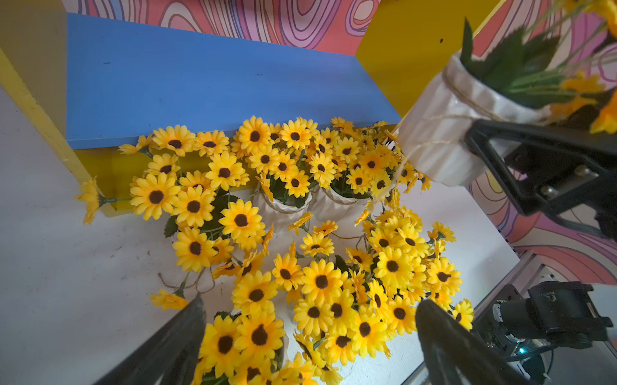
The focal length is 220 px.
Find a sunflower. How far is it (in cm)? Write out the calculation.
Pixel: (176, 139)
Endpoints: (171, 150), (175, 125)
Size in pixels = sqrt((175 - 171)**2 + (150 - 125)**2) = 25 px
Physical size ~ 2.4 cm
Depth = focal length * physical size / size in pixels = 220 * 2.4 / 25 = 21.1 cm
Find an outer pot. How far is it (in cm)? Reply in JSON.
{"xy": [455, 100], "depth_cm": 15.9}
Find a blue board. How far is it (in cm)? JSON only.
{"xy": [148, 78], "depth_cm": 26.0}
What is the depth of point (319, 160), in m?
0.267
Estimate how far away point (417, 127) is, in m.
0.187
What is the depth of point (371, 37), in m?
0.467
